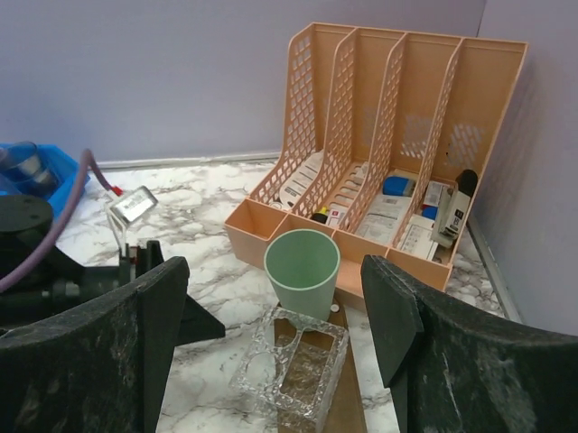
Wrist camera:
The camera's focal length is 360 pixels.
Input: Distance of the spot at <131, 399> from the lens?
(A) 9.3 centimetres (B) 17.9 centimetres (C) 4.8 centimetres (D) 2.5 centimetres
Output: A
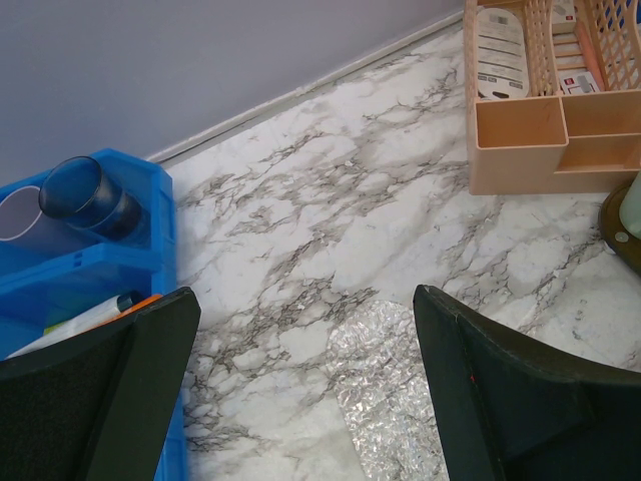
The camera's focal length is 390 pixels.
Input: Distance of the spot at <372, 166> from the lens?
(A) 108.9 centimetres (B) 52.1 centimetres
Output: B
